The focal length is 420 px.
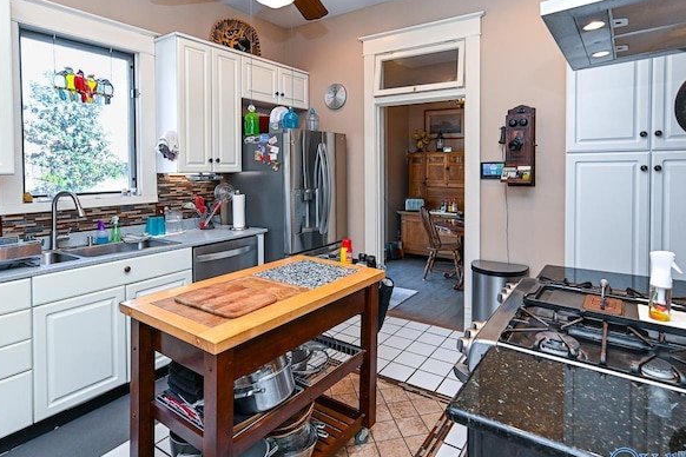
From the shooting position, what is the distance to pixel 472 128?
11.7 feet

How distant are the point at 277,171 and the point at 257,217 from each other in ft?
1.53

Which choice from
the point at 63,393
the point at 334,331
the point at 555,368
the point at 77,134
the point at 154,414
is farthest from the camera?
the point at 334,331

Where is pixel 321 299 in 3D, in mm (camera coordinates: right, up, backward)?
(-85, -279, -1650)

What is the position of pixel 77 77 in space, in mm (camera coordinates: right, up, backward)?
(-1824, 1038, -2943)

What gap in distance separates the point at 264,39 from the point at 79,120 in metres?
2.09

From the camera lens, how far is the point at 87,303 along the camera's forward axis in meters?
2.35

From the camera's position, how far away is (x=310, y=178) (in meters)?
3.76

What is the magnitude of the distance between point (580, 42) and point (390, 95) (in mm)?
2657

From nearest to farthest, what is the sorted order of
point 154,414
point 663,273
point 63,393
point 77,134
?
point 663,273
point 154,414
point 63,393
point 77,134

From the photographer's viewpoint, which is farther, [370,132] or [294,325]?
[370,132]

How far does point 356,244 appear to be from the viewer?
14.1 ft

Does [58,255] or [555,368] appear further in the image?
[58,255]

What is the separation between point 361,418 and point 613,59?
6.23 ft

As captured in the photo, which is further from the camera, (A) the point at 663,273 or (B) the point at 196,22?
(B) the point at 196,22

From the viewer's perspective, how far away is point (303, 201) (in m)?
3.71

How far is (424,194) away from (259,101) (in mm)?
3809

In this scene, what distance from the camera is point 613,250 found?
2.63 m

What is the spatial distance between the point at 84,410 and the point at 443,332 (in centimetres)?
263

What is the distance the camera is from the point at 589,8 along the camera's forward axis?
1.12 m

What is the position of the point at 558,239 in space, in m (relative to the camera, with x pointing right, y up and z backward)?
(1.66, -0.09, -3.25)

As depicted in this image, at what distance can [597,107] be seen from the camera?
8.68ft

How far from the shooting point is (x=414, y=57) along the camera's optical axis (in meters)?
3.85
